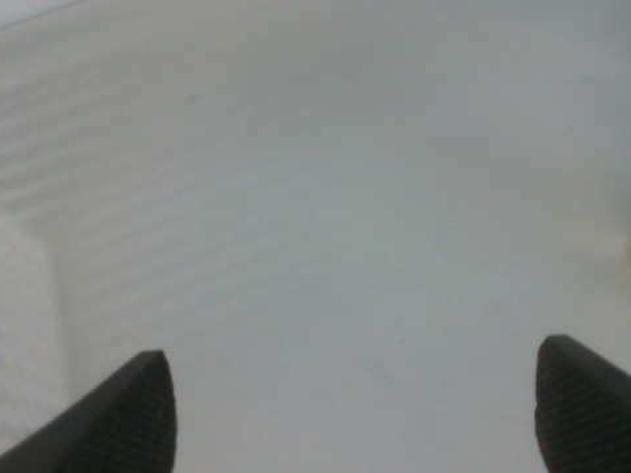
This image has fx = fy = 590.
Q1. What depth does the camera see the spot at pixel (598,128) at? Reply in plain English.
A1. Measured from the camera, the spot at pixel (598,128) is 40.4 centimeters away.

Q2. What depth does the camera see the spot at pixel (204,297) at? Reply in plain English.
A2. Measured from the camera, the spot at pixel (204,297) is 38.4 centimeters away.

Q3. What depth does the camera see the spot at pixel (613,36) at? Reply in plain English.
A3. Measured from the camera, the spot at pixel (613,36) is 43.2 centimeters away.

